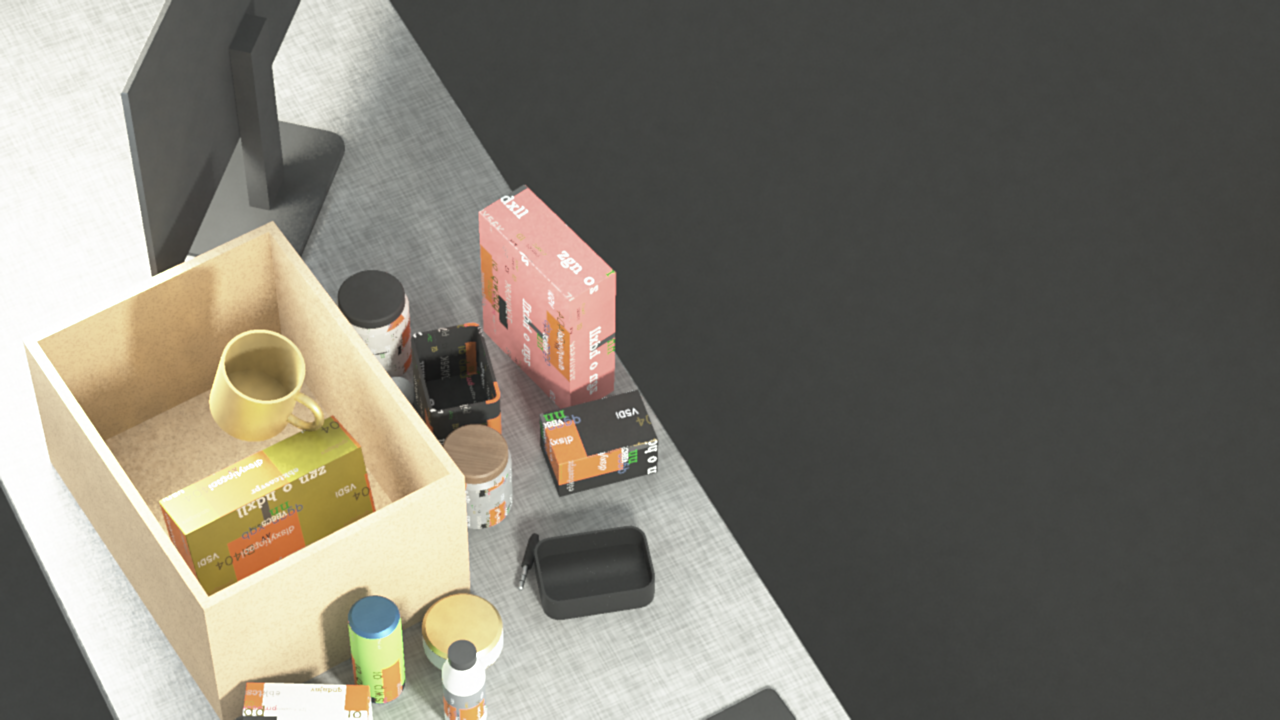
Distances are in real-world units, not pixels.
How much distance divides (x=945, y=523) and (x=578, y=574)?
126.2cm

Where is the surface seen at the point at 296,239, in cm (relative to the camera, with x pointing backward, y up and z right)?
(-378.1, 14.0, -39.8)

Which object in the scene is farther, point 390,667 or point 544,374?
point 544,374

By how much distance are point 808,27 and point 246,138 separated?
67.85 inches

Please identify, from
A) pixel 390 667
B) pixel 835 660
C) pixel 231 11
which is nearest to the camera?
pixel 390 667

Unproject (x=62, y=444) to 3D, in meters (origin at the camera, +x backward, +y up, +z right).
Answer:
(-3.489, -0.090, -0.617)

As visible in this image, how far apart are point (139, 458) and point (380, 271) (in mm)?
336

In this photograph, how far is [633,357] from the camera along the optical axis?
484.4cm

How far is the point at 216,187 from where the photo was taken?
12.027 feet

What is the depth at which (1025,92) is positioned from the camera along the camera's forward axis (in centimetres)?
517.4

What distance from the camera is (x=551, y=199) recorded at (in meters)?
5.03

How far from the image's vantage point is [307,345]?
3585 millimetres

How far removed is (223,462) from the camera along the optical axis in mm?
3597

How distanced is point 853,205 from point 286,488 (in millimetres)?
1824

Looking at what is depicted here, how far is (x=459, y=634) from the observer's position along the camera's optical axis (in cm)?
342.8

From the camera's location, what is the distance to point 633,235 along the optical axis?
16.357ft

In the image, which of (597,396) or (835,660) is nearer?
(597,396)
